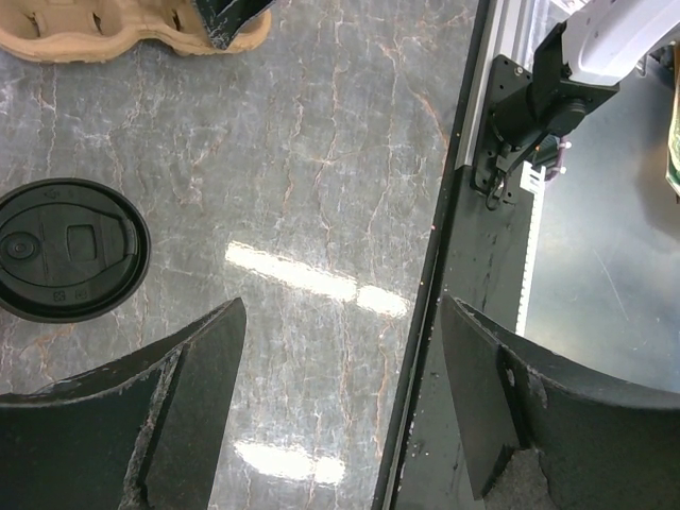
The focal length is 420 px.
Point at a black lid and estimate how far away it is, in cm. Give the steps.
Position in the image: (74, 238)
Edge pixels: (75, 179), (75, 321)
Size in the image = 321 - 179 = 142 px
True size: about 8.4 cm
Distance from the camera = focal length * true size / size in the image = 420 * 8.4 / 142 = 24.8 cm
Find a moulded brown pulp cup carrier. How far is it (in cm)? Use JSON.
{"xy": [40, 31], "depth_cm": 33.0}
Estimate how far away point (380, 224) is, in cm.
44.4
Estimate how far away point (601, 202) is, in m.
0.59
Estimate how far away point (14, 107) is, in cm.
32.6
